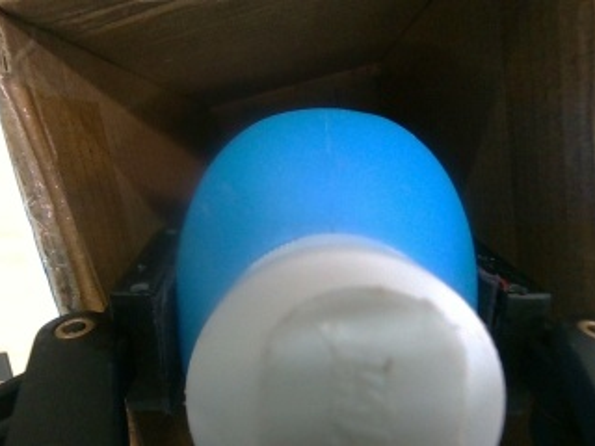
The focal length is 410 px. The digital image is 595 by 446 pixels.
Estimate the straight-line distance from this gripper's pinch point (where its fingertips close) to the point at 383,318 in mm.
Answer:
63

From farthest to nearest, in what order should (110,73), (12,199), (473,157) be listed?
(12,199) → (473,157) → (110,73)

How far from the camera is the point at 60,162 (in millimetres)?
72

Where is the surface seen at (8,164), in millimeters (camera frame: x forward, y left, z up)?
(247, 187, 38)

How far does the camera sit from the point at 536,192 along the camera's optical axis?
89mm

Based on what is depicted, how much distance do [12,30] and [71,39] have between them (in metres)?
0.016

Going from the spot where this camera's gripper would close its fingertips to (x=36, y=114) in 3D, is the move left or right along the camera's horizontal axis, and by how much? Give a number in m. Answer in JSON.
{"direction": "left", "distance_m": 0.047}

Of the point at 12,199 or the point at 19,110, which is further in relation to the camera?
the point at 12,199

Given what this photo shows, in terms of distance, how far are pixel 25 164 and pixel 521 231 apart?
9.3cm

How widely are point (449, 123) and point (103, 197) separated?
0.094 meters

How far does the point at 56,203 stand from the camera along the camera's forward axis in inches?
2.73

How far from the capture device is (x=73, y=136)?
0.077 meters

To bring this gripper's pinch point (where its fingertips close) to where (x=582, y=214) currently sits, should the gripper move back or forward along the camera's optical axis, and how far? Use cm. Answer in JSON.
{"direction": "back", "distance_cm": 3.8}

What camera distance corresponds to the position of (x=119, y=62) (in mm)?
84

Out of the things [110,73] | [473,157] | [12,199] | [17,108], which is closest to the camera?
[17,108]

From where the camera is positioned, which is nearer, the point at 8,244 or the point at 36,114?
the point at 36,114

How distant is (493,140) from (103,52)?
92 millimetres

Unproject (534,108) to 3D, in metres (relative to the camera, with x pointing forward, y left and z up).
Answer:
(0.085, -0.048, 0.023)

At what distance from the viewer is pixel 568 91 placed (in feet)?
0.243

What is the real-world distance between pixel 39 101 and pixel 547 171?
97mm

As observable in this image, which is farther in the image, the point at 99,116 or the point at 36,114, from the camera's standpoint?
the point at 99,116

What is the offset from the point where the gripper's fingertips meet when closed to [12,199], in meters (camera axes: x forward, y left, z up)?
(0.137, 0.189, 0.023)

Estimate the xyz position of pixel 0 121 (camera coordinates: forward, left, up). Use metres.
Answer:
(0.063, 0.049, 0.017)

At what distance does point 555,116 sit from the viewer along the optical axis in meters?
0.079

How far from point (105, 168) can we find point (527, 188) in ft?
0.309

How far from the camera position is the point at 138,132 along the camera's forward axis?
0.110 metres

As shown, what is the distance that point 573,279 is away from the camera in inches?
2.74
